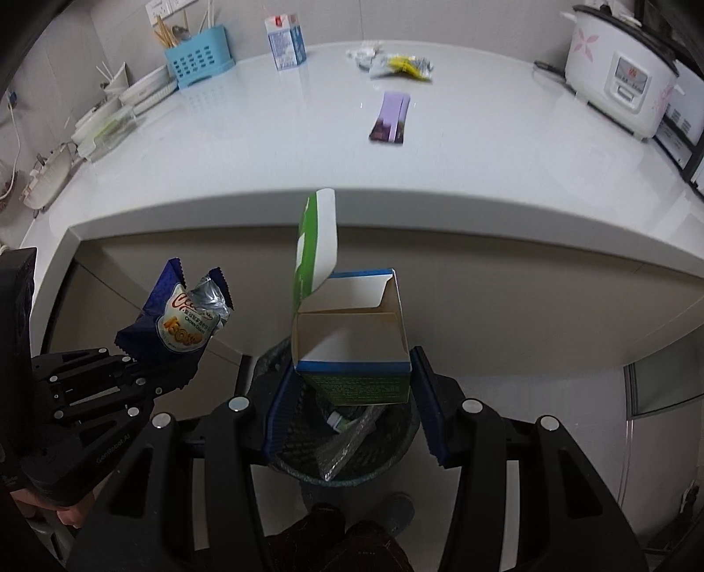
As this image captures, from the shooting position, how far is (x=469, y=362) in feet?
1.92

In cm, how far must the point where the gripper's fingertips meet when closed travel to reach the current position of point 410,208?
10.7

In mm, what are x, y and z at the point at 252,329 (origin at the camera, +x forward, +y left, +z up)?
(569, 237, -95)

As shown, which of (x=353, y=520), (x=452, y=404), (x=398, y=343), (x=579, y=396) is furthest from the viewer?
(x=579, y=396)

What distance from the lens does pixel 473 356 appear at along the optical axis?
536 mm

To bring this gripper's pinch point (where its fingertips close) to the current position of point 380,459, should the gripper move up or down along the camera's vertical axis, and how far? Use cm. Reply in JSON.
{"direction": "down", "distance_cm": 25.3}

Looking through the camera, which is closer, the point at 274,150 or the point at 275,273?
the point at 274,150

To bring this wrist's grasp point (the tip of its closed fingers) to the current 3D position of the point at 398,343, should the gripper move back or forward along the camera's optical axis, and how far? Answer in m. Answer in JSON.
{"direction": "back", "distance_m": 0.030}

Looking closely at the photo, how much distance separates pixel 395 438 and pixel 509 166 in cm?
42.9

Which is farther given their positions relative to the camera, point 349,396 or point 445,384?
point 349,396

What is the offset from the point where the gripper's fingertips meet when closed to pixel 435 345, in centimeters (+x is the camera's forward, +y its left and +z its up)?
(36.3, -14.5, -7.5)

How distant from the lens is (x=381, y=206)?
7.02 inches

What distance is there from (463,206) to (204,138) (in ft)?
0.92

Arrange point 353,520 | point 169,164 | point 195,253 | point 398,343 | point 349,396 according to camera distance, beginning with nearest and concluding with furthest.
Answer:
point 398,343 < point 349,396 < point 169,164 < point 195,253 < point 353,520

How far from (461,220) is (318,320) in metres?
0.13

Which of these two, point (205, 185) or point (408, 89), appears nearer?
point (205, 185)

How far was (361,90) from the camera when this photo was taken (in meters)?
0.25

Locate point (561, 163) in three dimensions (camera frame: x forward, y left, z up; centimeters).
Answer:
(17.7, -18.5, 11.3)

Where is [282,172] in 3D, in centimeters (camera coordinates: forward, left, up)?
(18.3, 5.7, 8.5)

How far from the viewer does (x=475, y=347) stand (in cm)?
47.9

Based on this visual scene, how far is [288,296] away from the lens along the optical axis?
0.38m

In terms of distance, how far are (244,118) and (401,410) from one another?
1.649ft

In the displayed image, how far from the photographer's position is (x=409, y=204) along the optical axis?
0.571 feet

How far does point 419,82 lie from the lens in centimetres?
26.1

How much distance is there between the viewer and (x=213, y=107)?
0.29 meters

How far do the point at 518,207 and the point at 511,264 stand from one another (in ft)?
0.32

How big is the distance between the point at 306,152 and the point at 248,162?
51 millimetres
